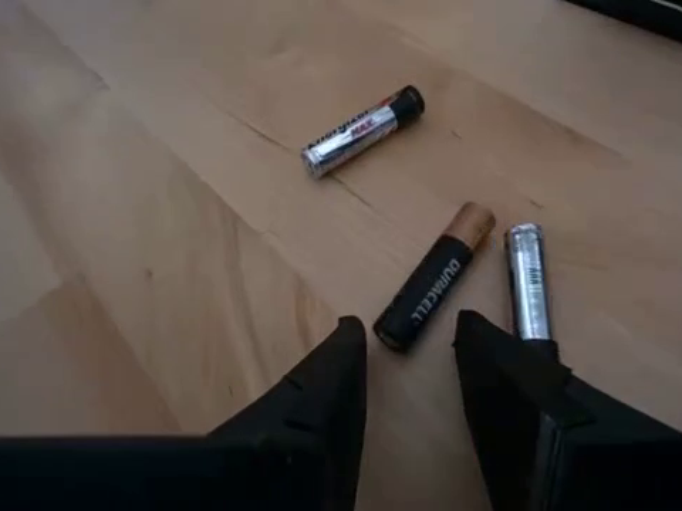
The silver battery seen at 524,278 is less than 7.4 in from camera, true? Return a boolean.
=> true
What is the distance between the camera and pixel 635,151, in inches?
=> 5.2 in
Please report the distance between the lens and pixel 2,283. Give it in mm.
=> 146 mm
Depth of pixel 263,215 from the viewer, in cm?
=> 14.2 cm
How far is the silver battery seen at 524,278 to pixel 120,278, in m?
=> 0.114 m
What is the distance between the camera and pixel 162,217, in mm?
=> 149 mm
